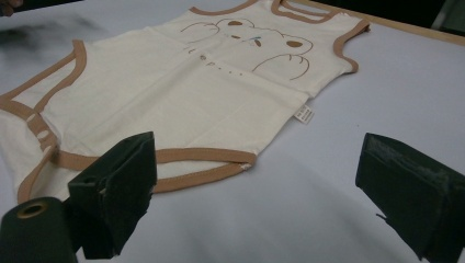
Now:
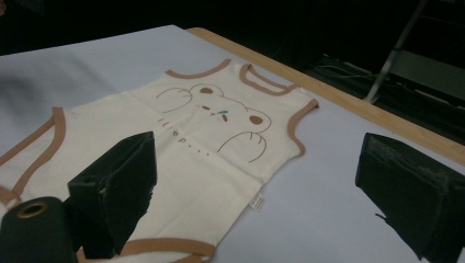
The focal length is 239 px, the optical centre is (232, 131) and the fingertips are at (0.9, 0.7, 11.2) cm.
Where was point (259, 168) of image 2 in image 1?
[303, 84]
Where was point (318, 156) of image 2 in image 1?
[375, 72]
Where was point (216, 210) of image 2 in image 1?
[255, 122]
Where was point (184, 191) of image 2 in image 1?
[216, 106]
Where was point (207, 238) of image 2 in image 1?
[246, 147]
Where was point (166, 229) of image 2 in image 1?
[196, 140]
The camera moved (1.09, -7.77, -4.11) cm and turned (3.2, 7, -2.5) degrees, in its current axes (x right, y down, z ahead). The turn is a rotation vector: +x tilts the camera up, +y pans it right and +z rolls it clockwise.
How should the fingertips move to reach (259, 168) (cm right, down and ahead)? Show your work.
In image 1: (303, 84)
Lens distortion: small
Without the rotation = (303, 84) rotated by (-3.2, -7, 2.5) degrees = (273, 101)
Disparity in y = 101 - 168 = -67 px
Pixels from centre = 101 - 131 = -30 px
Depth = (focal length · move down - pixels from centre · move ahead) / disparity = (239 · (-7.77) - (-30) · (-4.11)) / (-67) = (-1857.03 - 123.3) / (-67) = -1980.33 / (-67) = 29.6 cm
Right of the camera = (x - centre x) · depth / focal length = (259 - 232) · 29.6 / 239 = 3.3 cm
Down from the camera = (y - centre y) · depth / focal length = (168 - 131) · 29.6 / 239 = 4.6 cm
Offset = (right, down, depth) - fingertips = (3.3, 4.6, 29.6) - (0.9, 0.7, 11.2) = (2.4, 3.9, 18.4) cm
Between the fingers? no
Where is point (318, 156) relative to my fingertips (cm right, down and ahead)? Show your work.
In image 1: (375, 72)
Lens distortion: small
Without the rotation = (375, 72) rotated by (-3.2, -7, 2.5) degrees = (339, 94)
Disparity in y = 94 - 156 = -62 px
Pixels from centre = 94 - 131 = -37 px
Depth = (focal length · move down - pixels from centre · move ahead) / disparity = (239 · (-7.77) - (-37) · (-4.11)) / (-62) = (-1857.03 - 152.07) / (-62) = -2009.1 / (-62) = 32.4 cm
Right of the camera = (x - centre x) · depth / focal length = (318 - 232) · 32.4 / 239 = 11.7 cm
Down from the camera = (y - centre y) · depth / focal length = (156 - 131) · 32.4 / 239 = 3.4 cm
Offset = (right, down, depth) - fingertips = (11.7, 3.4, 32.4) - (0.9, 0.7, 11.2) = (10.8, 2.7, 21.2) cm
Between the fingers? no
